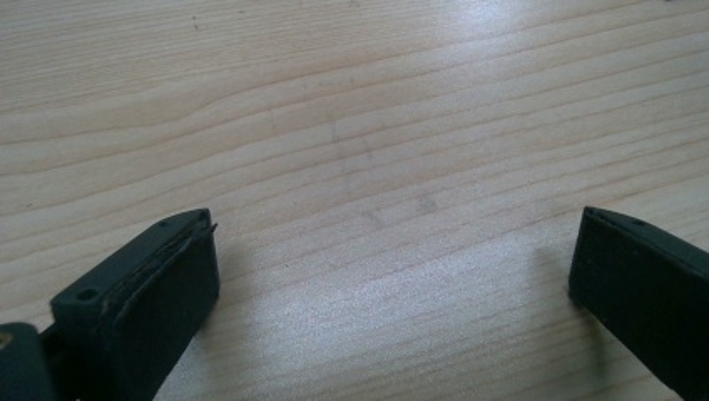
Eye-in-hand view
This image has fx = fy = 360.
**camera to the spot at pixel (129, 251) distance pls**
~0.066 m

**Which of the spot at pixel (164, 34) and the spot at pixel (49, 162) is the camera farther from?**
the spot at pixel (164, 34)

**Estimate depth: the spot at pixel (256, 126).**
~0.126 m

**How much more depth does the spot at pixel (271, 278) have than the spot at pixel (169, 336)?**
~0.037 m

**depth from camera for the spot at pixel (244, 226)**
~0.112 m

